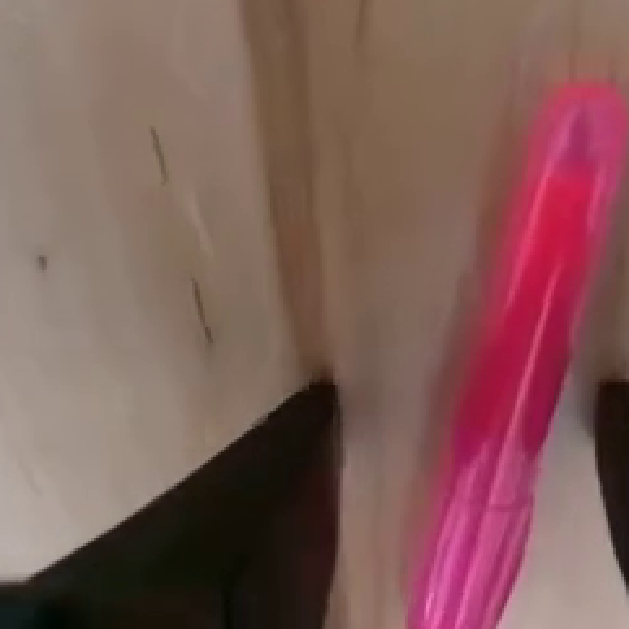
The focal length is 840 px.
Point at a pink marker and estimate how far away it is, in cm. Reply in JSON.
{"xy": [521, 359], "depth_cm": 9.4}
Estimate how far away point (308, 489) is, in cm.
7.9
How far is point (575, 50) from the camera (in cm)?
7.8
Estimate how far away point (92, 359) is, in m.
0.096
